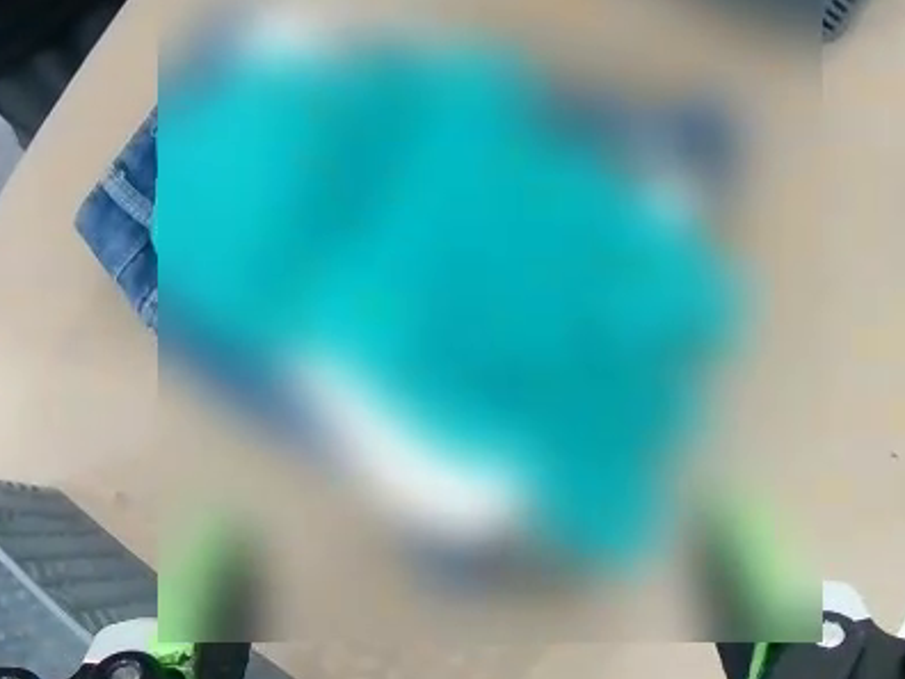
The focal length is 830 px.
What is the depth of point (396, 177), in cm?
9.7
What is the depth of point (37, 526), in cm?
35.9
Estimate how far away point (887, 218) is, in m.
0.414
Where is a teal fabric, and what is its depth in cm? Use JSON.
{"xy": [387, 206], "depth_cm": 9.6}
